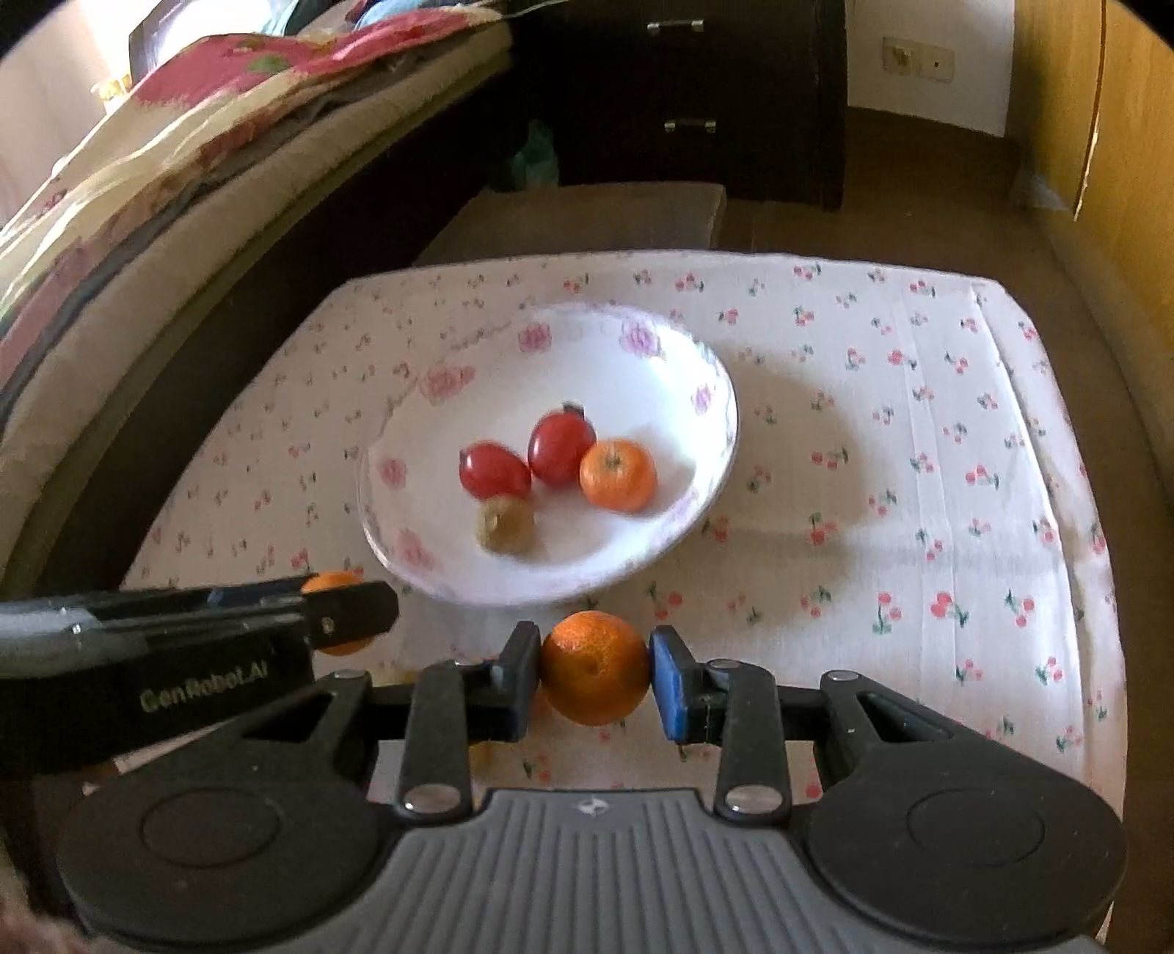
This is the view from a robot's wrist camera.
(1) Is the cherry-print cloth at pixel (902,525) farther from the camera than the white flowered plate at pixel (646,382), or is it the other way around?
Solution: The white flowered plate
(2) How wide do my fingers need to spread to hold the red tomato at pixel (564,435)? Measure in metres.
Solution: About 0.027 metres
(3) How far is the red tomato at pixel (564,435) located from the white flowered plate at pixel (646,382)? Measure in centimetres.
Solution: About 6.4 centimetres
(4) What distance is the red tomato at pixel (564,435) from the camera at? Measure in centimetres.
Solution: About 25.1 centimetres
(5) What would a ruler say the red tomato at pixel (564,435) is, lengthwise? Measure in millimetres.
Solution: About 40 millimetres
